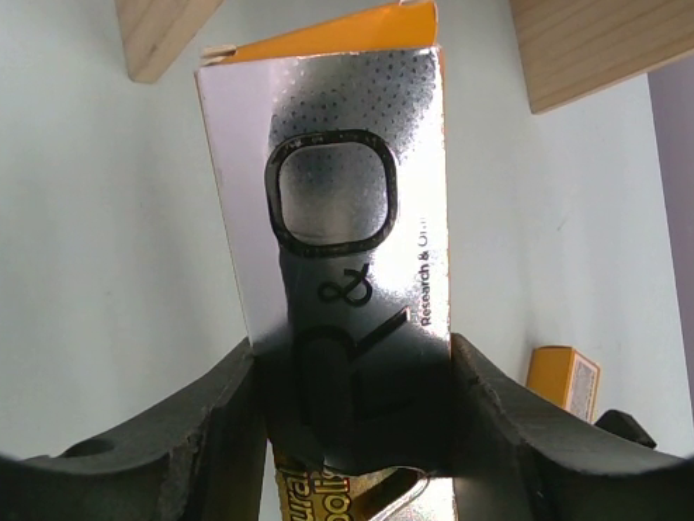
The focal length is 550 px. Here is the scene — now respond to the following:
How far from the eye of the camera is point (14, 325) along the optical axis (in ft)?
0.853

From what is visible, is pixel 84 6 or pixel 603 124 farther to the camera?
pixel 603 124

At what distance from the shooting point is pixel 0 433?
0.251m

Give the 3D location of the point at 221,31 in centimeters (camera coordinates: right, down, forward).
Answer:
(-7.8, -14.3, 34.8)

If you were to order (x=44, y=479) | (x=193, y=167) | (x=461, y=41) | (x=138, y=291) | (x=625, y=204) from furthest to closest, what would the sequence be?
(x=625, y=204), (x=461, y=41), (x=193, y=167), (x=138, y=291), (x=44, y=479)

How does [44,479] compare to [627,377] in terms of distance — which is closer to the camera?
[44,479]

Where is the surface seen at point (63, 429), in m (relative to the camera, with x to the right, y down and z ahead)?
(-0.137, 0.082, 0.265)

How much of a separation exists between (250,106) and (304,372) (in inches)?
2.32

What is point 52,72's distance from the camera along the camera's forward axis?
0.286 meters

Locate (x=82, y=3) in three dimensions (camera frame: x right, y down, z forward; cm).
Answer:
(-14.1, -13.7, 30.0)

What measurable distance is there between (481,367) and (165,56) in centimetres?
24.5

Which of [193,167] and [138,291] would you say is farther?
[193,167]

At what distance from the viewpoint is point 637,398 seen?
0.597 m

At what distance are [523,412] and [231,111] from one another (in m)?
0.079

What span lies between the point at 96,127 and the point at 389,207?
0.236 meters

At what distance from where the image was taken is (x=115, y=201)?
296 millimetres

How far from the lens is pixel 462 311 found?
445 millimetres

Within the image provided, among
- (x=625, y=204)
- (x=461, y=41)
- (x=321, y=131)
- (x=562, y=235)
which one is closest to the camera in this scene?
(x=321, y=131)

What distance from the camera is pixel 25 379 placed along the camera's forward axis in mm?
259

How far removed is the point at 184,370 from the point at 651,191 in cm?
62.9

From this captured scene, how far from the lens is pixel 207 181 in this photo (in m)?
0.328

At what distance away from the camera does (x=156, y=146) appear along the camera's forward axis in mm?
313

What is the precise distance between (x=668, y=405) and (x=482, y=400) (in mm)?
674
